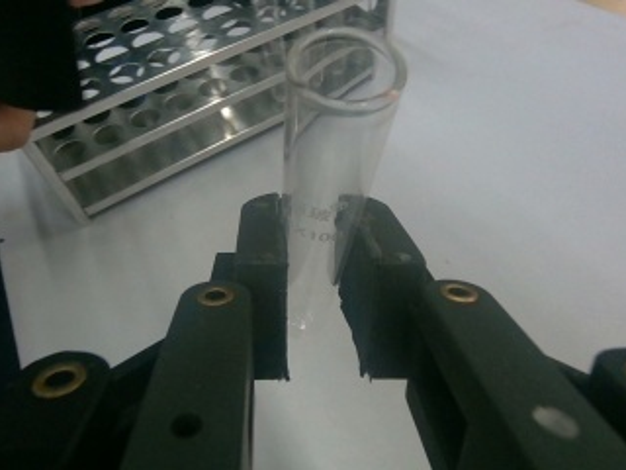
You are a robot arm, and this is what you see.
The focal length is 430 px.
Guess how far point (599,130) is from the lens.
a. 17.1 centimetres b. 28.3 centimetres
=> b
Say how far point (470,79) is from point (497,220).
a. 7.3 centimetres b. 13.6 centimetres c. 4.0 centimetres
=> b
From the camera, how far is point (497,220)?
a. 24.3 centimetres b. 42.2 centimetres
=> a
Does point (470,79) lie farther from the camera than point (378,190)?
a. No b. Yes
=> b
What's the z-distance of point (196,124) from the camera?
a. 27.8 centimetres b. 17.7 centimetres c. 43.6 centimetres d. 11.3 centimetres
=> a
How far is point (413,196) from where the picture was taken?
a. 25.6 centimetres b. 48.8 centimetres c. 13.4 centimetres d. 92.8 centimetres
=> a
